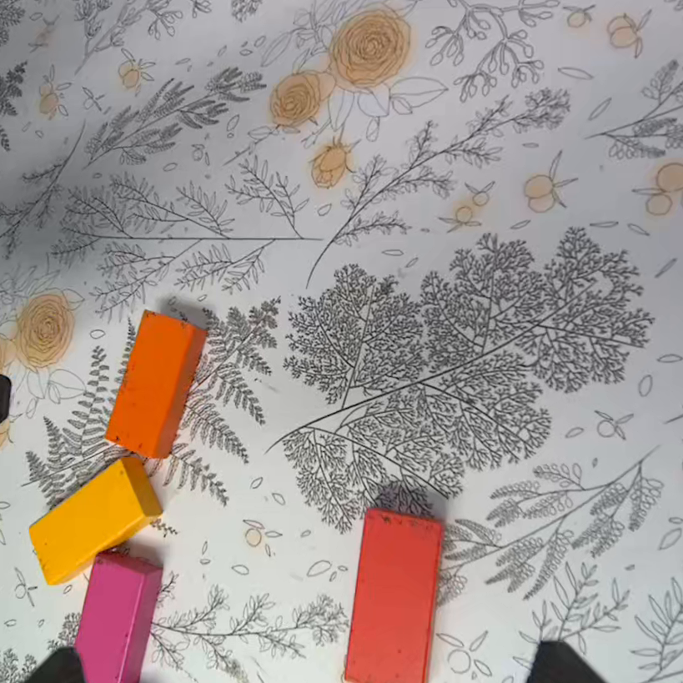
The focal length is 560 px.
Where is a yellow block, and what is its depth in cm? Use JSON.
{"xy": [104, 514], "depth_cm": 25.7}
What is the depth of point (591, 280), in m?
0.218
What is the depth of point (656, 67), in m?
0.223
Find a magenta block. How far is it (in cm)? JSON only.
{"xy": [126, 580], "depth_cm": 24.8}
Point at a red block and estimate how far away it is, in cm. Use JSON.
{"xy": [399, 559], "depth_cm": 21.1}
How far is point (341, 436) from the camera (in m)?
0.241
